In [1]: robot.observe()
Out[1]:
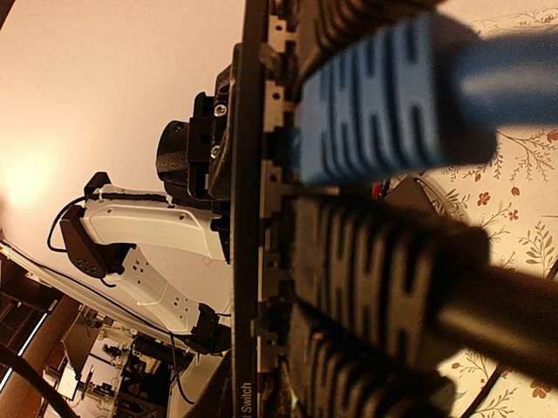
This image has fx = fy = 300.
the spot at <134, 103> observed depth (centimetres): 58.5
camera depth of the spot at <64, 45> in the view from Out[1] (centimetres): 49.9
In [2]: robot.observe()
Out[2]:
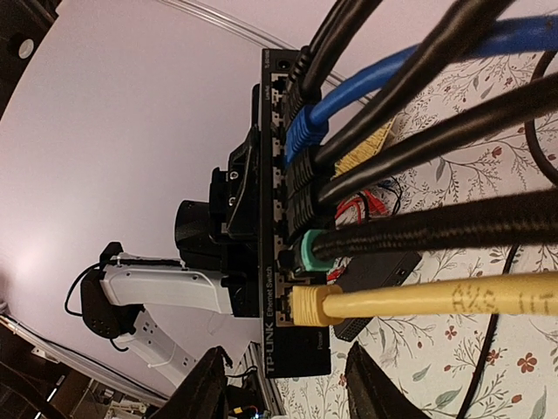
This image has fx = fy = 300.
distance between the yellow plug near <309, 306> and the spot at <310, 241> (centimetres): 1.7
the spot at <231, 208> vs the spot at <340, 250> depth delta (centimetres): 13.3
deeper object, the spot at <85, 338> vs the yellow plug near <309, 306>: spot at <85, 338>
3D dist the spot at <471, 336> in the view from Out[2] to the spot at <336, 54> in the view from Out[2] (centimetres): 26.9
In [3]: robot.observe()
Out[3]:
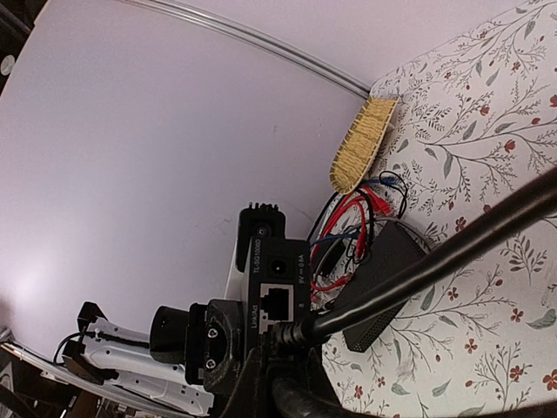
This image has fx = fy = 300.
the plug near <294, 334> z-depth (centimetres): 7.8
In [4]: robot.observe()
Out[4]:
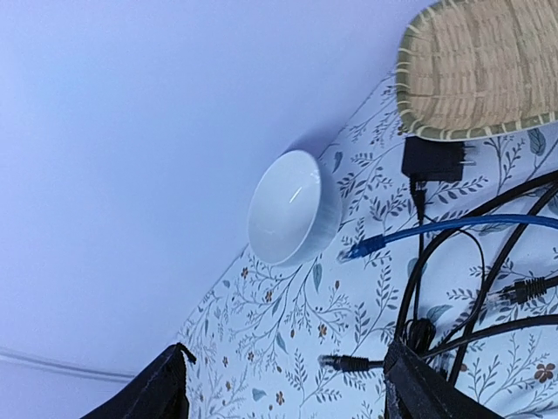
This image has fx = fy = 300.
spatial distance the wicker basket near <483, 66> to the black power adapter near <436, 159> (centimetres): 10.8
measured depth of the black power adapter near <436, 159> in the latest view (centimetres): 21.3
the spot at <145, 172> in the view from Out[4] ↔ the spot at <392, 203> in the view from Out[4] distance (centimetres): 27.2
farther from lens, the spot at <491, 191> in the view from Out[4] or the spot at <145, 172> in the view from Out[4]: spot at <145, 172> in the view from Out[4]
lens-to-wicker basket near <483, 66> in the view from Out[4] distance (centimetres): 20.3
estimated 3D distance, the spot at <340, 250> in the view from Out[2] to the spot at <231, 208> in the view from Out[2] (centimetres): 14.1
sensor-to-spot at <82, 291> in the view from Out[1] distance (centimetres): 69.8
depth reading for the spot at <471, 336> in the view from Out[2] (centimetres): 21.9
